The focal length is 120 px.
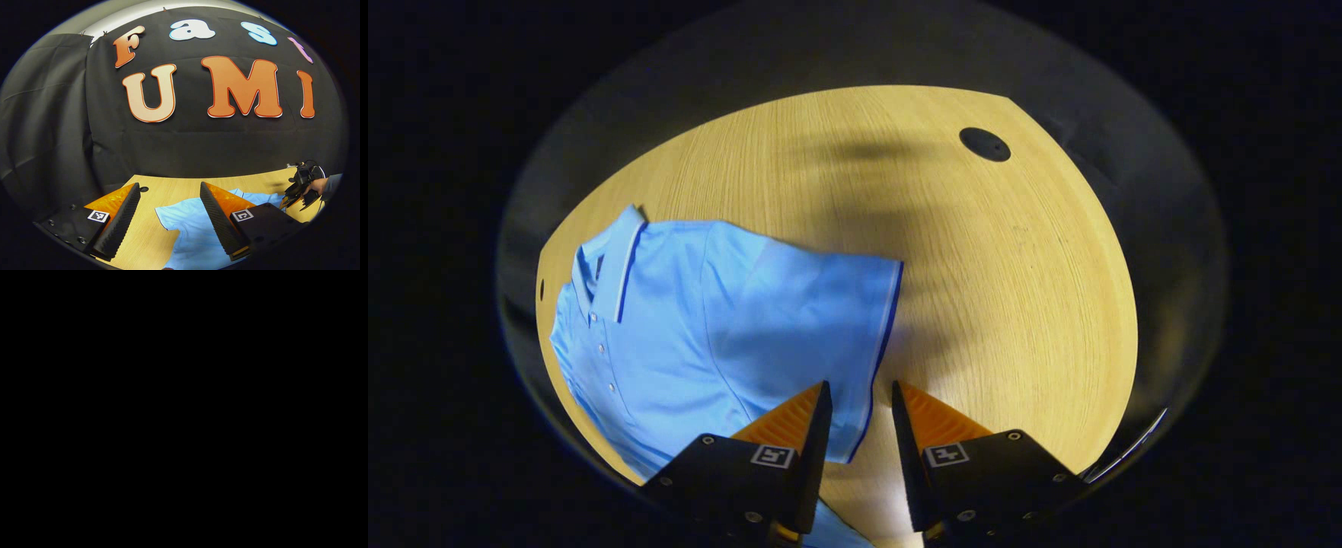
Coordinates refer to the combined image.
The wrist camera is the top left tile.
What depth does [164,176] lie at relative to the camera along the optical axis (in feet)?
2.296

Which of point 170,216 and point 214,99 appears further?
point 214,99

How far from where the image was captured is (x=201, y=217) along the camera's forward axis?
0.362m

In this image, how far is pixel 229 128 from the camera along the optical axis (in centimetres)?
53.9

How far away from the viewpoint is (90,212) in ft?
0.185

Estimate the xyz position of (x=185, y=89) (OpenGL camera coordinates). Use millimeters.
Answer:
(29, 240, -525)

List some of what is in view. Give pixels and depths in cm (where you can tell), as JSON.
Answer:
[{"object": "table", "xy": [169, 187], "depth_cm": 59.4}, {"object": "shirt", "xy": [188, 228]}]

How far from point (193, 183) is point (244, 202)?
574 mm

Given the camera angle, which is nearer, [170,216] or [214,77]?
[170,216]

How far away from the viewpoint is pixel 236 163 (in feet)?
1.941

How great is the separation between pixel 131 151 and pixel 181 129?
1.168 ft

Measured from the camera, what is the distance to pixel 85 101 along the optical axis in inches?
23.03

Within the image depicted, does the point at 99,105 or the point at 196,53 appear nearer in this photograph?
the point at 196,53

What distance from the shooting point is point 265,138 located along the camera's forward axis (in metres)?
0.487

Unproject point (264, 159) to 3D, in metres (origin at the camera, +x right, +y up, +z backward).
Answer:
(0.476, -0.146, -0.535)

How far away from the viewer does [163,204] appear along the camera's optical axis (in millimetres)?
463

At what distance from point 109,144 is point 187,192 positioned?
0.577m

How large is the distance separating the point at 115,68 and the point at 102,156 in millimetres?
670
